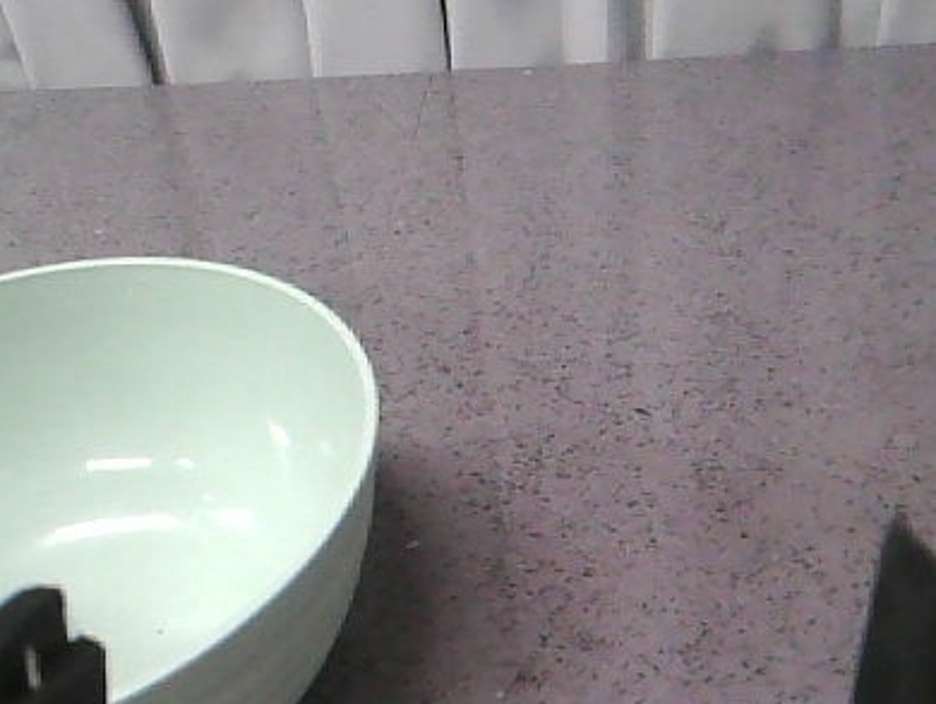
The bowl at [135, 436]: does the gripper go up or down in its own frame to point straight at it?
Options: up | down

down

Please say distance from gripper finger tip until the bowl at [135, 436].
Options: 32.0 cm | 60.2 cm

32.0 cm

